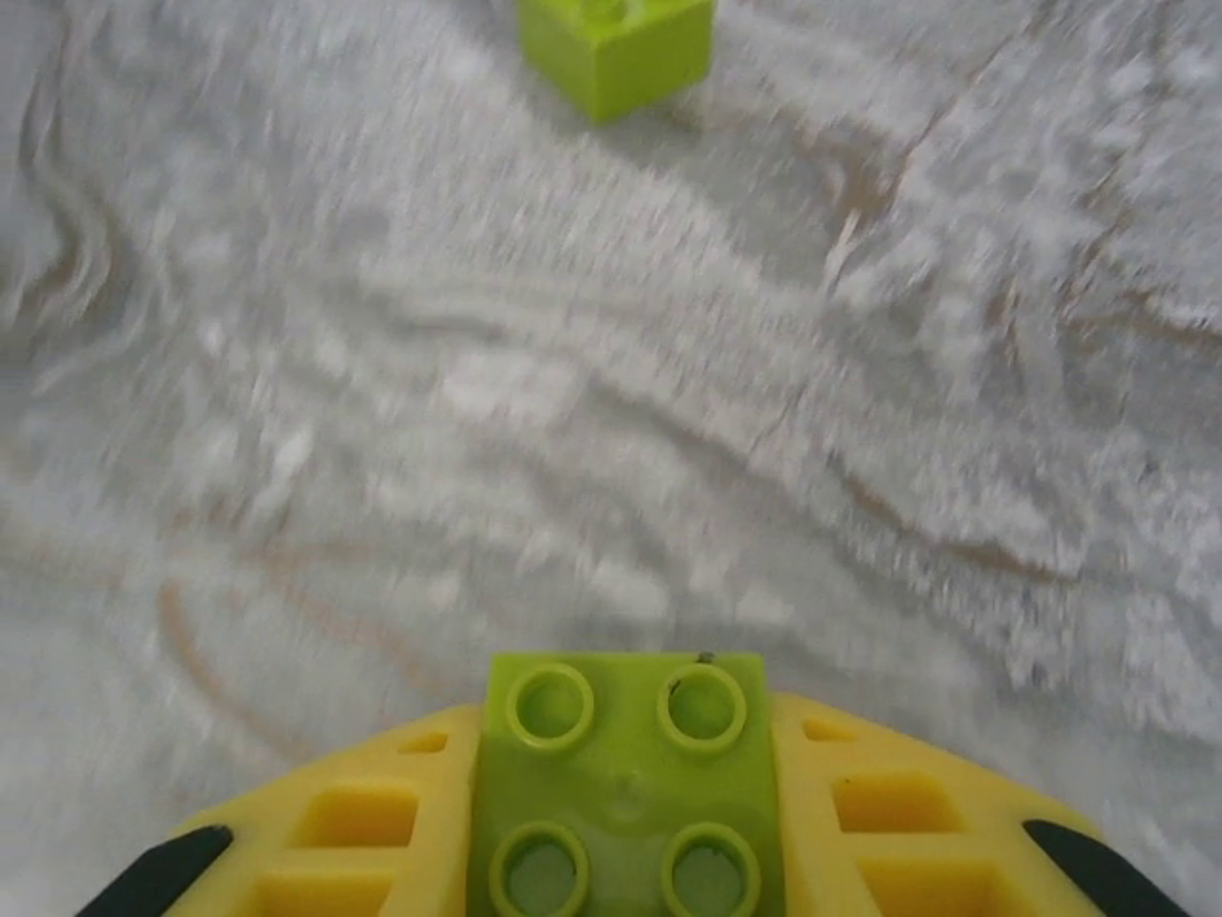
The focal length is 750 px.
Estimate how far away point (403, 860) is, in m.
0.06
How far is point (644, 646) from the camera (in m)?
0.11
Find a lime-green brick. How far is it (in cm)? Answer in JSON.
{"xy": [617, 56], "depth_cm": 15.1}
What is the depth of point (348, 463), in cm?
12.1
